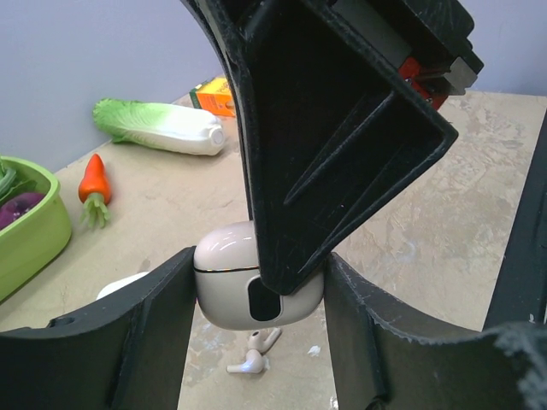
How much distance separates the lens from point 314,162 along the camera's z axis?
0.104 metres

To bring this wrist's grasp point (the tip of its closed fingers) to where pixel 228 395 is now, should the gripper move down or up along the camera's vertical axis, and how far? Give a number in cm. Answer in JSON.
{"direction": "down", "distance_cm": 12.4}

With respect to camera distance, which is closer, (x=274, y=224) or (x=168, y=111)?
(x=274, y=224)

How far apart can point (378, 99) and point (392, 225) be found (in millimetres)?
293

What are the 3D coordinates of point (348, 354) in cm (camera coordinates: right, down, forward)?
(2.0, 4.2, 9.6)

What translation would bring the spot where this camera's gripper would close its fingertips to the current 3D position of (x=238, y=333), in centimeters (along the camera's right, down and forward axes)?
(-2.8, 9.0, 15.3)

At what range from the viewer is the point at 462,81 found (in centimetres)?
9.5

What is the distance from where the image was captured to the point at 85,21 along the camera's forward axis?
593 mm

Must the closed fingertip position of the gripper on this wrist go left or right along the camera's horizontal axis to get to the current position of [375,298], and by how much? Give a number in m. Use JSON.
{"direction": "right", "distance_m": 0.035}

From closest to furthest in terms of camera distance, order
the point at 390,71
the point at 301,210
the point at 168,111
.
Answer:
the point at 390,71, the point at 301,210, the point at 168,111

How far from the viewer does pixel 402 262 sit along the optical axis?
0.327 m

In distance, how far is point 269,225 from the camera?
110 millimetres

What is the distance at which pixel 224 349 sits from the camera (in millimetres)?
292

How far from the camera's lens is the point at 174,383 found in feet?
0.365

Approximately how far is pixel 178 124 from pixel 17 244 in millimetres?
265

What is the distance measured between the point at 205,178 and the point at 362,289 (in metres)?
0.431

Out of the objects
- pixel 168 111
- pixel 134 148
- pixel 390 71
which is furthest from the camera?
pixel 134 148

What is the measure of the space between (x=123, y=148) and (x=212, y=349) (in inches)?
18.87

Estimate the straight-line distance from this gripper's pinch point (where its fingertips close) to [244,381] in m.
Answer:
0.168

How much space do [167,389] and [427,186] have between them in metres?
0.378

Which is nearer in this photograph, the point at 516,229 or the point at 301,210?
the point at 301,210

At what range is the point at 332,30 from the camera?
3.21 inches

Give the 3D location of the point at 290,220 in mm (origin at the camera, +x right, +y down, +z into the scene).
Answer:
(4, 4, 110)

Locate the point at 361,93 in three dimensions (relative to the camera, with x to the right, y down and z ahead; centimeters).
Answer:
(2.4, -3.3, 9.6)

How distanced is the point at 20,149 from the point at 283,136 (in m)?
0.652

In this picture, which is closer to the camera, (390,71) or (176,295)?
(390,71)

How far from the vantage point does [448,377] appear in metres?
0.048
